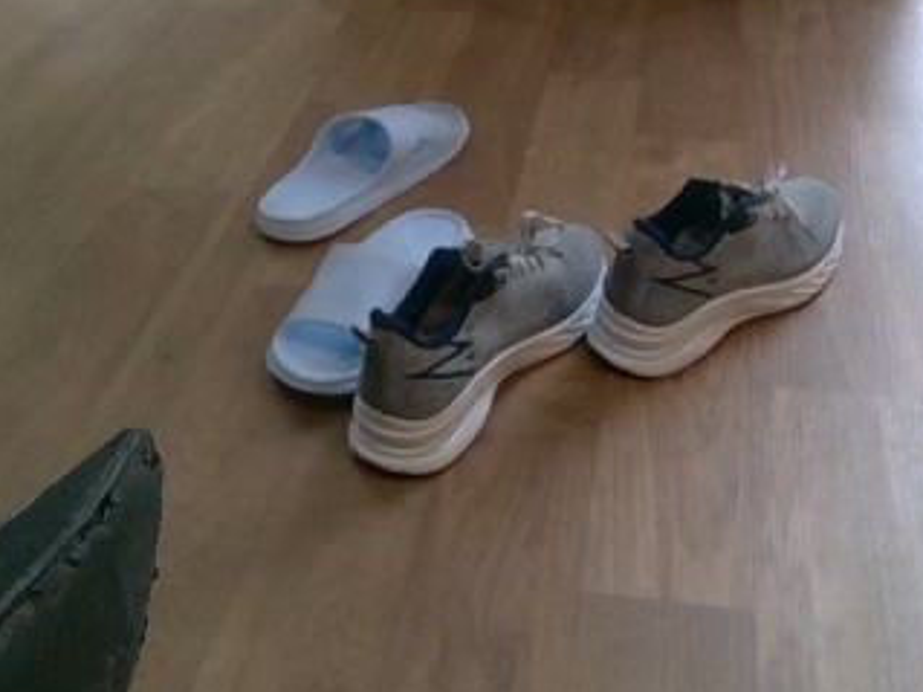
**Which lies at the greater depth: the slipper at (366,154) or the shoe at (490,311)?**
The slipper.

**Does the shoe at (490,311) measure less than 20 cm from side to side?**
yes

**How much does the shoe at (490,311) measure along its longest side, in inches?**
Estimated 9.3 in.

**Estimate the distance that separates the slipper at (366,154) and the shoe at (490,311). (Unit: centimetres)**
Close to 32.4 cm.

